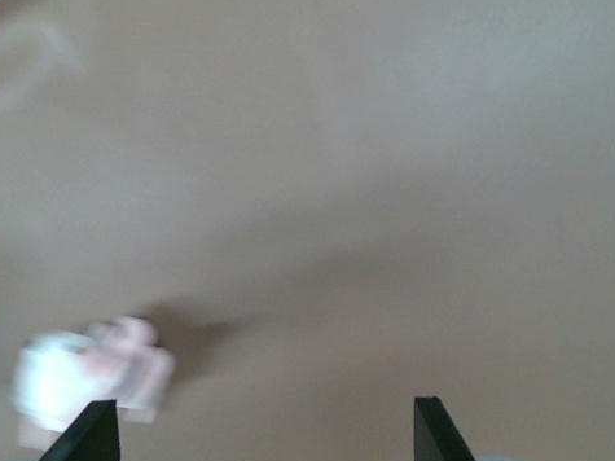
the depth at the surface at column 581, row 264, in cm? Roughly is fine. About 56 centimeters.
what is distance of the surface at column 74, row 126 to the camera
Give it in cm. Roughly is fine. About 67 centimeters.
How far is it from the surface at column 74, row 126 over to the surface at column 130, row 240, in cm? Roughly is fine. About 17 centimeters.
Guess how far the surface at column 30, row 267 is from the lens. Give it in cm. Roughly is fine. About 73 centimeters.
